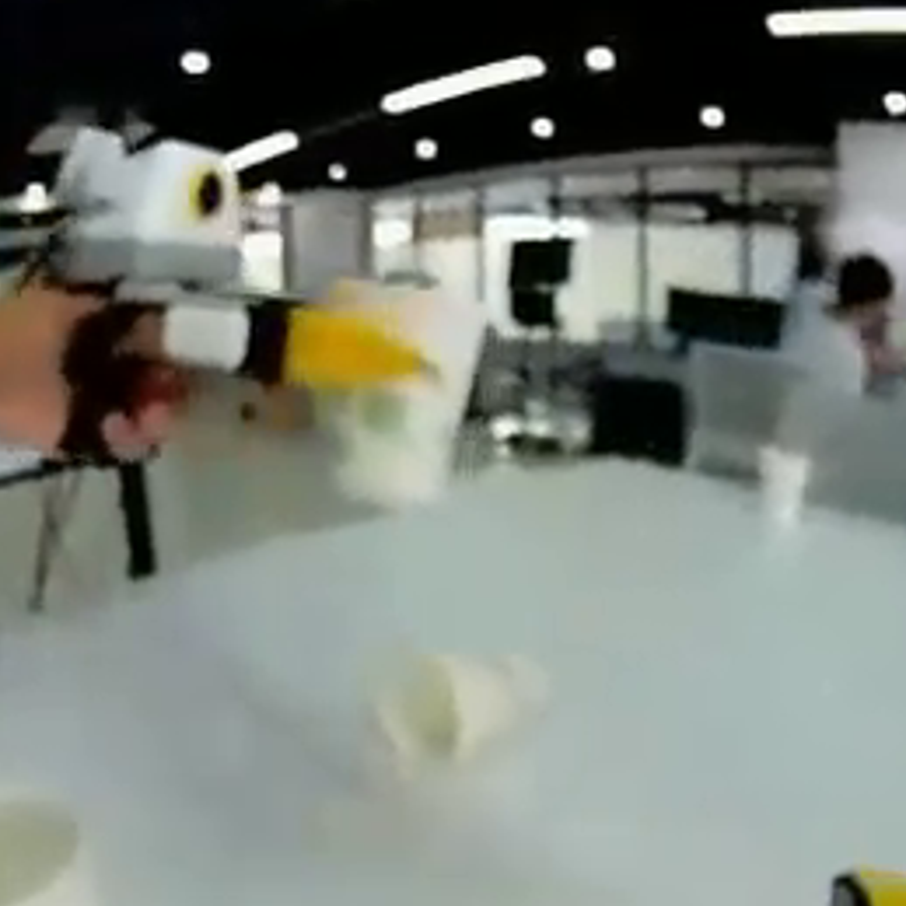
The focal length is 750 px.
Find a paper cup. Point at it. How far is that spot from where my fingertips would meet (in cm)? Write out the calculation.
Where the fingertips would meet: at (455, 856), depth ≈ 12.8 cm
Paper cup: at (393, 435), depth ≈ 27.4 cm
Ahead = object depth - fingertip depth = 27.4 - 12.8 = 14.6 cm
Right of the fingertips ≈ -1.1 cm
Down from the fingertips ≈ -9.9 cm
Total distance = √(ahead² + right² + down²) = √(14.6² + (-1.1)² + (-9.9)²) = 17.7 cm
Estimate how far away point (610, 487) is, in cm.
109.6
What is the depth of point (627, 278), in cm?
548.9
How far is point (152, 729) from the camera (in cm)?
47.7
